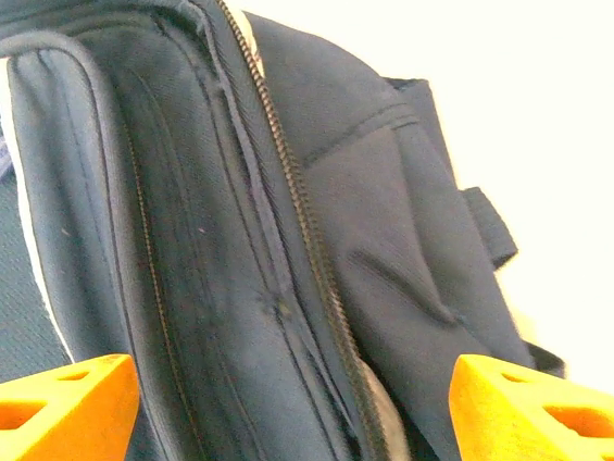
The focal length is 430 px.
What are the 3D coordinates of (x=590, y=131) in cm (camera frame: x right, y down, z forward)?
(10.1, -3.5, 15.1)

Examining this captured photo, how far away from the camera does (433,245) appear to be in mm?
142

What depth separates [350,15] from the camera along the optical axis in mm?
183

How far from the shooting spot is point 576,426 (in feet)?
0.24

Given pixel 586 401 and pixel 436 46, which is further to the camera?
pixel 436 46

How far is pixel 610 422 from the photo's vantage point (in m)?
0.07

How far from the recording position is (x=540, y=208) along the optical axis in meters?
0.15

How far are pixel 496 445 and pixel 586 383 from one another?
9.5 centimetres

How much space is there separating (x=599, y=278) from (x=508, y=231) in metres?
0.03

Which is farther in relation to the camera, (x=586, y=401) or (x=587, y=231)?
(x=587, y=231)

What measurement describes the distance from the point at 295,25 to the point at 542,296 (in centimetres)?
15.2

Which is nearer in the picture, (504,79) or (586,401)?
(586,401)

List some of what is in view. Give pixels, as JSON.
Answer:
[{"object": "zip", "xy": [299, 235]}]

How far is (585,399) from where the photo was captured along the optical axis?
7.3cm

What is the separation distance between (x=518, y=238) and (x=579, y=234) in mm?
19

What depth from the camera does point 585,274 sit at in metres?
0.15

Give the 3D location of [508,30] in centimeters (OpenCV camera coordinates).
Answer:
(7.7, -7.6, 16.2)

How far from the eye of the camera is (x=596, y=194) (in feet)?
0.49
